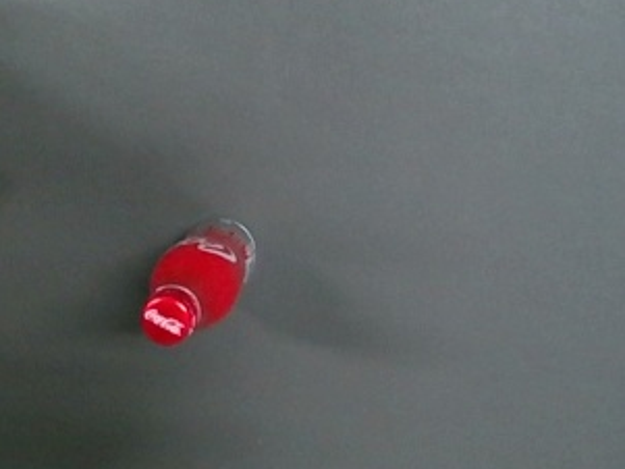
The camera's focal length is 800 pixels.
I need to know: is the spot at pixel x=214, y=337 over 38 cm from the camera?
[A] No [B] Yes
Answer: B
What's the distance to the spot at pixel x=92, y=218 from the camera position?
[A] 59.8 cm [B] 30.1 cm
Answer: A
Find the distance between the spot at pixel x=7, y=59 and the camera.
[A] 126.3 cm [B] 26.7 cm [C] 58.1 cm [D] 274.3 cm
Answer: C
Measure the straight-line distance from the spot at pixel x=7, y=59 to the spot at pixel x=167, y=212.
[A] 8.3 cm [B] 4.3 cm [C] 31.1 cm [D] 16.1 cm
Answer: D
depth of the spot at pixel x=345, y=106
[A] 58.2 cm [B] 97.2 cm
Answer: A
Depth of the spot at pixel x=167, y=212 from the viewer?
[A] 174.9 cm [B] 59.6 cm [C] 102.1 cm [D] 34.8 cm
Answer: B
